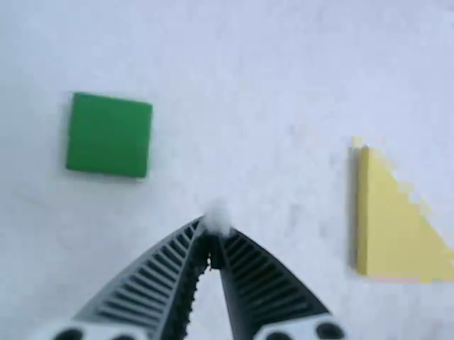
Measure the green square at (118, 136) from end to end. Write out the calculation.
Real span: about 3.6 cm
Edge pixels: (68, 130), (149, 140)
Apparent span = sqrt((149 - 68)^2 + (140 - 130)^2) = 82 px
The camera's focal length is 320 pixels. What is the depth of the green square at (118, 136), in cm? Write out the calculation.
Depth = focal length * real span / apparent span = 320 * 3.6 / 82 = 14.0 cm
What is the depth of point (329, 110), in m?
0.183
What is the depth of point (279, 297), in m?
0.088
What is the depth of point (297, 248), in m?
0.170
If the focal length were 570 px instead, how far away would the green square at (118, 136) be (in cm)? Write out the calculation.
Depth = focal length * real span / apparent span = 570 * 3.6 / 82 = 25.0 cm
